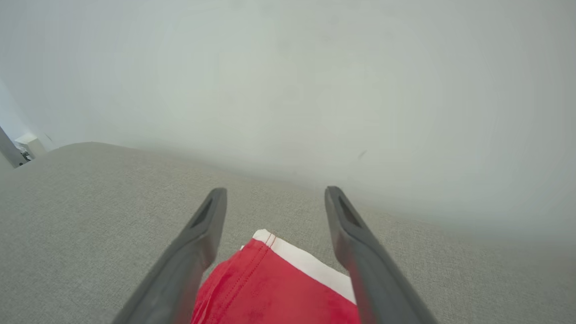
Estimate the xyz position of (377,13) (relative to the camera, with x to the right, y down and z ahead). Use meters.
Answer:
(0.112, -0.186, 0.322)

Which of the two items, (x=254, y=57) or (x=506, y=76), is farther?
(x=254, y=57)

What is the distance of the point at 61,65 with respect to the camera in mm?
585

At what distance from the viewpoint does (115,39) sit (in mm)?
490

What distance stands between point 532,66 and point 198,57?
1.565 feet

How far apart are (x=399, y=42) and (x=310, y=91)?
0.14 metres

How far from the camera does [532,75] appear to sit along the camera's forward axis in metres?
0.29

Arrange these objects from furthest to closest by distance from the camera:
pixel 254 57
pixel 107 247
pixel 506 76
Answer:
1. pixel 254 57
2. pixel 506 76
3. pixel 107 247

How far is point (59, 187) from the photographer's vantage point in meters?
0.36

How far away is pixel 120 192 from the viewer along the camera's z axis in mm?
339

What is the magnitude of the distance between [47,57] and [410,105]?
81.7 centimetres

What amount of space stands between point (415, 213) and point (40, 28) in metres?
0.90

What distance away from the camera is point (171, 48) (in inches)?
17.94

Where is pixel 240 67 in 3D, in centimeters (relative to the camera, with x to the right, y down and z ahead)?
(-7.9, -15.8, 42.4)

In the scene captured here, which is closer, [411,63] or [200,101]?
[411,63]

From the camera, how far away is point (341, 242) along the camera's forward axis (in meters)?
0.09

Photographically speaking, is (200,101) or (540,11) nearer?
(540,11)

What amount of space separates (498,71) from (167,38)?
50.3 centimetres

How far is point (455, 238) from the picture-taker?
273mm

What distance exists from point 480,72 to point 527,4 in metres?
0.08

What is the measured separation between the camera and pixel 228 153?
529 millimetres

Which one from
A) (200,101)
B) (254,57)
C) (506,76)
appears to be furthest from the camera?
(200,101)

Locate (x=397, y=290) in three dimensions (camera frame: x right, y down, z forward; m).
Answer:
(0.029, 0.034, 0.062)
